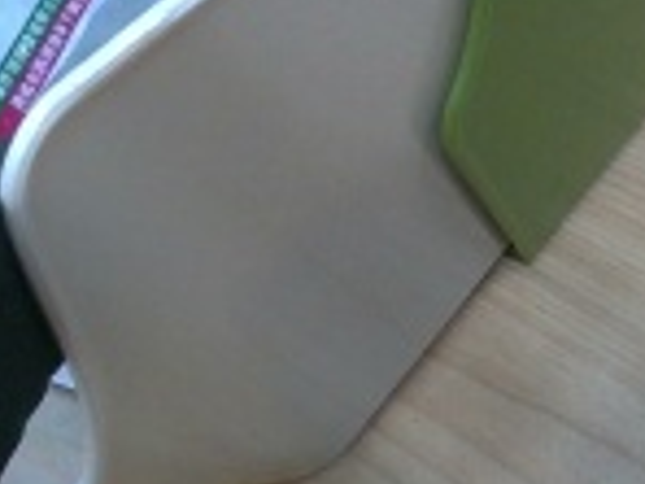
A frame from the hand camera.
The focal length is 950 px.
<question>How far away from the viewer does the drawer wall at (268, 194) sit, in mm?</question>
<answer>Along the camera's viewing axis, the drawer wall at (268, 194) is 99 millimetres out.</answer>
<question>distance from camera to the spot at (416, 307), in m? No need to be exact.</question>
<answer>The depth of the spot at (416, 307) is 0.17 metres.</answer>
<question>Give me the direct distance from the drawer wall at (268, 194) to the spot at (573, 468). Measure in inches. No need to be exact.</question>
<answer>The distance of the drawer wall at (268, 194) from the spot at (573, 468) is about 4 inches.</answer>
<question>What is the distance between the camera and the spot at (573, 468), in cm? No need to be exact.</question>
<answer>The spot at (573, 468) is at a depth of 17 centimetres.</answer>
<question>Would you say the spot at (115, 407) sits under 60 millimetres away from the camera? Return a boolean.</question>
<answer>false</answer>
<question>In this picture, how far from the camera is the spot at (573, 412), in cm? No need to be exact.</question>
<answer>The depth of the spot at (573, 412) is 18 centimetres.</answer>
